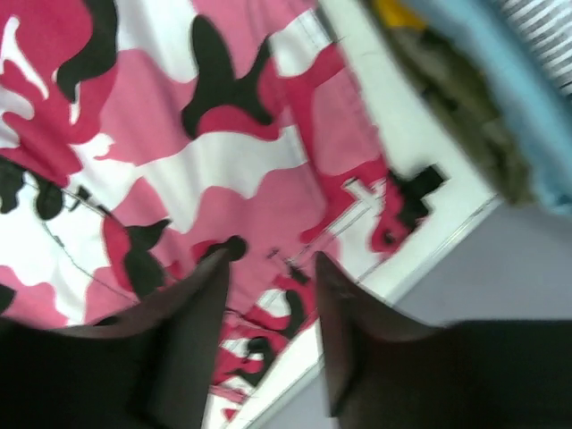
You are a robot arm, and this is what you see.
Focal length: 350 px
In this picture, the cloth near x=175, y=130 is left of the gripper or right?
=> left
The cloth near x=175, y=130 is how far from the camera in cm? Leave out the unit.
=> 21.9
